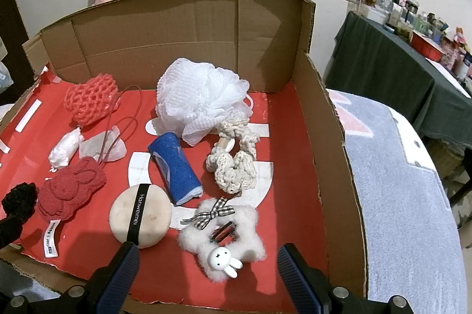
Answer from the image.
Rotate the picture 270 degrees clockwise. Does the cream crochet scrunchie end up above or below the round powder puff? above
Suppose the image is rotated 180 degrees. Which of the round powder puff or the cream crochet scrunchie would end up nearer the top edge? the round powder puff
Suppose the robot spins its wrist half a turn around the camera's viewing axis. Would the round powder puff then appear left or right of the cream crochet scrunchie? right
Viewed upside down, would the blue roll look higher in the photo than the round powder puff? no
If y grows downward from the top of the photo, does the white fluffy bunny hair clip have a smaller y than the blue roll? no
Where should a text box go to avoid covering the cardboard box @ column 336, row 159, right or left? left
